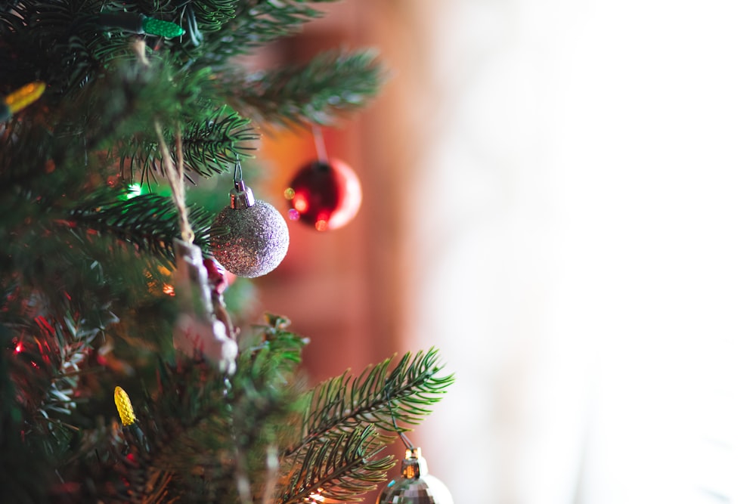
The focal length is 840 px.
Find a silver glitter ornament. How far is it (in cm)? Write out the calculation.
Position in the image: (249, 235)
Opposite edges: (238, 180), (257, 276)
Apparent size = √((257 − 238)² + (276 − 180)²) = 98 px
Physical size ≈ 4.6 cm
Depth = focal length × physical size / apparent size = 840 × 4.6 / 98 = 39.4 cm
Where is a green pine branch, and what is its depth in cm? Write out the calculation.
Position in the image: (375, 398)
Opposite edges: (287, 451), (452, 375)
Apparent size = √((452 − 287)² + (451 − 375)²) = 182 px
Physical size ≈ 8.5 cm
Depth = focal length × physical size / apparent size = 840 × 8.5 / 182 = 39.2 cm
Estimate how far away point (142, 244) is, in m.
0.37
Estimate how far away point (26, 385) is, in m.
0.37
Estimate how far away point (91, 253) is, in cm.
35.5
